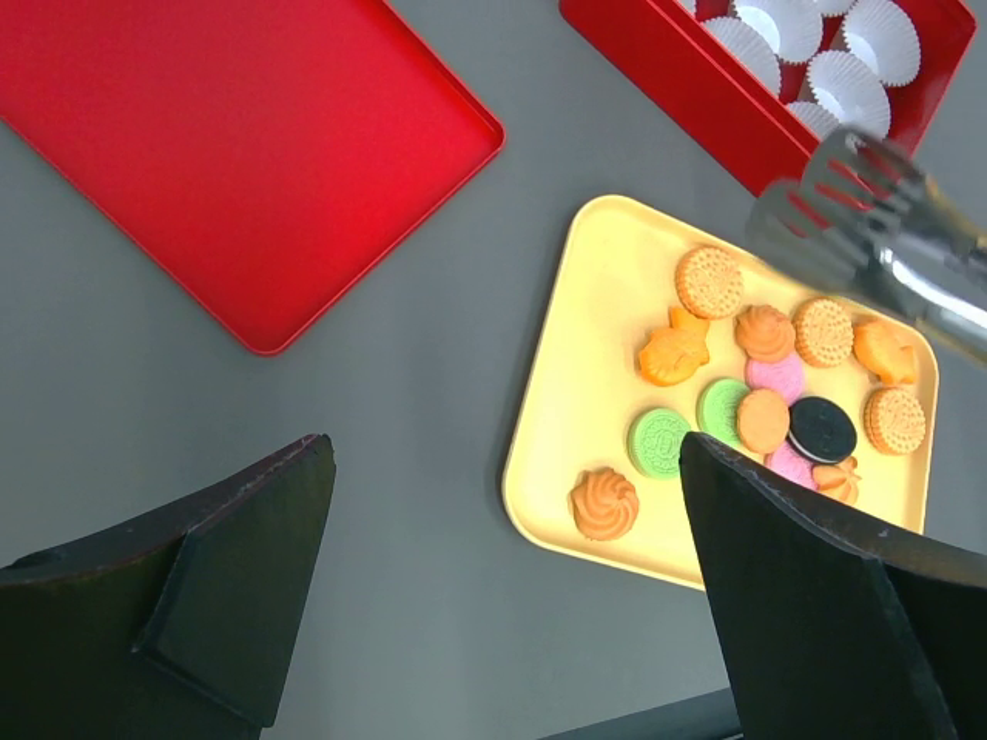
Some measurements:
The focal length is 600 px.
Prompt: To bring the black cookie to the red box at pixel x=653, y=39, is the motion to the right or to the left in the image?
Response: Left.

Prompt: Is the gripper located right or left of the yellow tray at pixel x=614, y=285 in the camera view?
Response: Left.

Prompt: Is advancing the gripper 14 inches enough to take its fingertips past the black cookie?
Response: Yes.

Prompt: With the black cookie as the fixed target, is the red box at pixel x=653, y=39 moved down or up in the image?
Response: Down.

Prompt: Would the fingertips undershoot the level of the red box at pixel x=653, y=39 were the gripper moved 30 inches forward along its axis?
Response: No.

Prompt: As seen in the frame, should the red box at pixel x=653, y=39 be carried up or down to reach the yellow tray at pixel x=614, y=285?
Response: Down.

